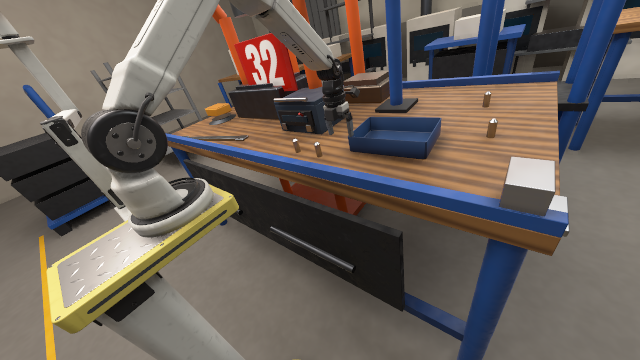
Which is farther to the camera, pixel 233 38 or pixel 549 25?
pixel 549 25

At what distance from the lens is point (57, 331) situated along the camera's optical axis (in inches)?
58.57

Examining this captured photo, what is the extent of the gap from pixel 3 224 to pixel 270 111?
4.52 m

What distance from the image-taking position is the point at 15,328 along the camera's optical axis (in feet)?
5.20

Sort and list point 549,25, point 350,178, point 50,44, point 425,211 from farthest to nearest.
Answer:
point 50,44 > point 549,25 > point 350,178 > point 425,211

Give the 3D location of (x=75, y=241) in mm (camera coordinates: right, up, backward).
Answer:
(-2515, -633, -2351)

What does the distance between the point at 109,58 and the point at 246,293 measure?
5727mm

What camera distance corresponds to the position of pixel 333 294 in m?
1.29

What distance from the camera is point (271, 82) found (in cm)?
126.2

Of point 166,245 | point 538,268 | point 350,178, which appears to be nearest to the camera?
point 166,245

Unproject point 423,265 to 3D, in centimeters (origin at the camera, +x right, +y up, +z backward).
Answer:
(59.4, -49.1, -131.1)

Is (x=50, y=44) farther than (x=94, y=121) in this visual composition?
Yes

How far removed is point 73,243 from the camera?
91.64 inches

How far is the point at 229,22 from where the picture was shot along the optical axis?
128.4cm

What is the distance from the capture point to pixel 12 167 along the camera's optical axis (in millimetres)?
2182

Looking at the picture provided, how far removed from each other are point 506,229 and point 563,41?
12.325 feet

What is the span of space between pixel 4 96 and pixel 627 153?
768.6 centimetres

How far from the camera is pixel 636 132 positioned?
6.062ft

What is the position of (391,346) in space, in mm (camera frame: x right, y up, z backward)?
(322, -749, -1028)

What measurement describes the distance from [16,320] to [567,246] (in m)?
3.59

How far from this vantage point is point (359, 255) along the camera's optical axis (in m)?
0.79

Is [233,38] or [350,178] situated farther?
[233,38]

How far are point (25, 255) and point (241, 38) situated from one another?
634.0 centimetres
